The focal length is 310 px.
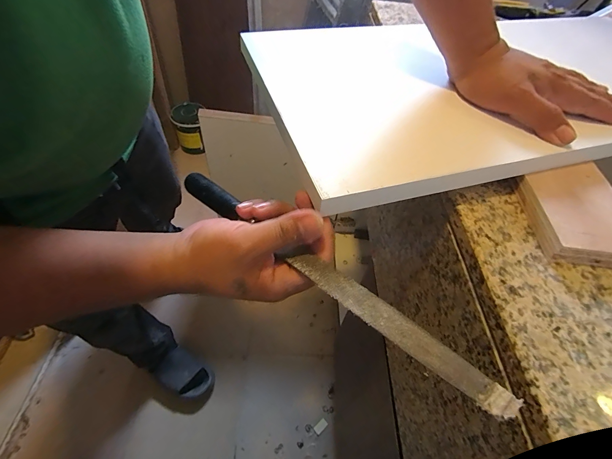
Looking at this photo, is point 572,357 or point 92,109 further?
point 92,109

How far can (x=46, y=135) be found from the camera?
228 millimetres

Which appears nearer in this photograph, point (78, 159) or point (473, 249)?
point (473, 249)

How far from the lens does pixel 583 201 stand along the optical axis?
0.26m

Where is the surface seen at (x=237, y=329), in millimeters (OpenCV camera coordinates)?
(-245, 360, 1098)

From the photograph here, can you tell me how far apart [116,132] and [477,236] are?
1.184 ft

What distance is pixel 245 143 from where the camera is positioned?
0.91m

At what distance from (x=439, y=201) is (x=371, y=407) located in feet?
2.70

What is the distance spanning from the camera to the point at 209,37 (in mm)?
1442

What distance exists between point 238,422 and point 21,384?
0.65 m

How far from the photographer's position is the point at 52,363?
94.8cm

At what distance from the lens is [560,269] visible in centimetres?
23.8

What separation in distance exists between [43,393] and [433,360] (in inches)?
47.38

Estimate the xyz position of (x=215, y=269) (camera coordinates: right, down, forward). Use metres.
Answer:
(-0.066, 0.029, 0.221)

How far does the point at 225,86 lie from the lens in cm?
154.6

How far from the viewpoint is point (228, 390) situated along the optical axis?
0.97 meters

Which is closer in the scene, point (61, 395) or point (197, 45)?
point (61, 395)

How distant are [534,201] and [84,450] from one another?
118.7 centimetres

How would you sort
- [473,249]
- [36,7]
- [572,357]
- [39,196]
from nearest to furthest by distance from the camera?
1. [36,7]
2. [572,357]
3. [473,249]
4. [39,196]

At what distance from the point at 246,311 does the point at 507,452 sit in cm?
101.4

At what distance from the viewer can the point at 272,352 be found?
104.6cm

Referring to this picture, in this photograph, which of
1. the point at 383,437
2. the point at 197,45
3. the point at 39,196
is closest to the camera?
the point at 39,196

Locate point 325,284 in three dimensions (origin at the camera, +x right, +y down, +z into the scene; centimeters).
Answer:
(1.3, 3.7, 20.8)
